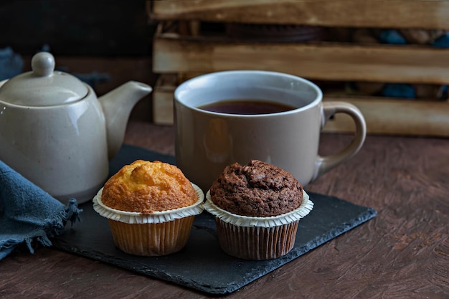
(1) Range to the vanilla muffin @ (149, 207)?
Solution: 68.9 cm
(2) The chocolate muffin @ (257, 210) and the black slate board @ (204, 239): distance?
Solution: 6.2 cm
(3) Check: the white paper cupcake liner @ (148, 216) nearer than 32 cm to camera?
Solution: nope
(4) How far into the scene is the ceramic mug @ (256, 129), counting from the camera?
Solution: 74.1 cm
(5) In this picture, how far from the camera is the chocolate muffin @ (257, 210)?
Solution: 68.4 cm
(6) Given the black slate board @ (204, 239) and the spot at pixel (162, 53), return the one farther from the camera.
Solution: the spot at pixel (162, 53)
